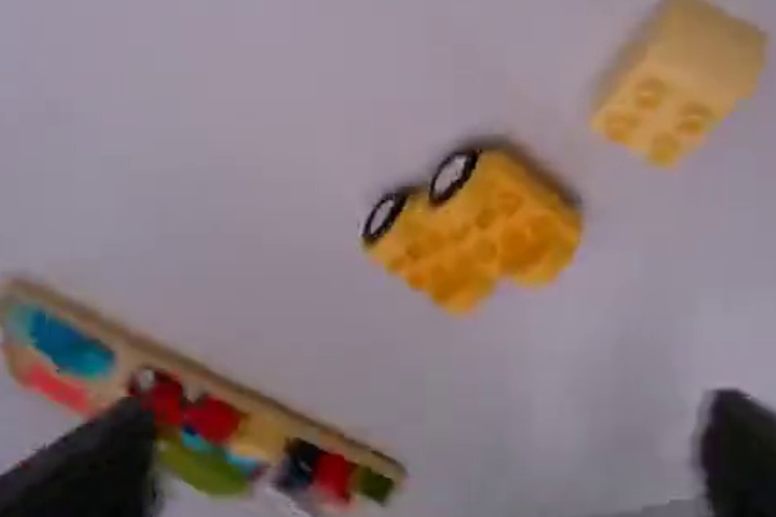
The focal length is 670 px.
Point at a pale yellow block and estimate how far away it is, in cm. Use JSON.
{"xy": [693, 60], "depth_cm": 18.9}
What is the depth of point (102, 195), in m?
0.376
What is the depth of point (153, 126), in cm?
31.3
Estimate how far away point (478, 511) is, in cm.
60.7
